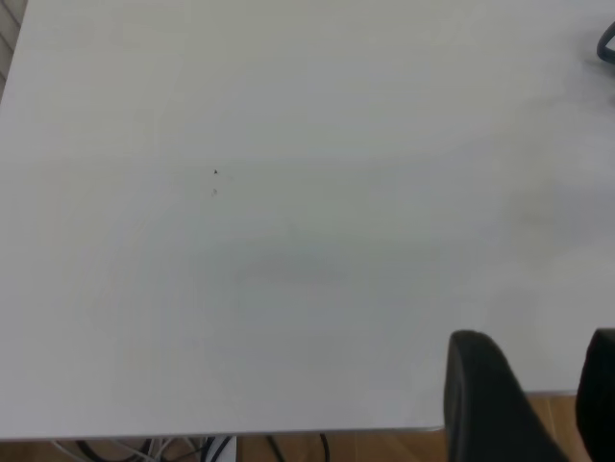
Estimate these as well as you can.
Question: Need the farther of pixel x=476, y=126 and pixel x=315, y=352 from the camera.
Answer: Pixel x=476, y=126

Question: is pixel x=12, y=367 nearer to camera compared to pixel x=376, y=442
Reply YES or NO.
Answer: YES

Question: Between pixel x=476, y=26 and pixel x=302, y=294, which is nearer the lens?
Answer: Pixel x=302, y=294

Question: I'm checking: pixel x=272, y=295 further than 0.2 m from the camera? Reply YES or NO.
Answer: YES

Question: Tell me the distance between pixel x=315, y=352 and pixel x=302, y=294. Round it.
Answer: 0.05 m

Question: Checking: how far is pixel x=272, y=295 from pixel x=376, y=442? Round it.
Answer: 0.96 m

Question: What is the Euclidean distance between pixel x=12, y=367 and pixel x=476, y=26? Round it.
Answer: 0.55 m

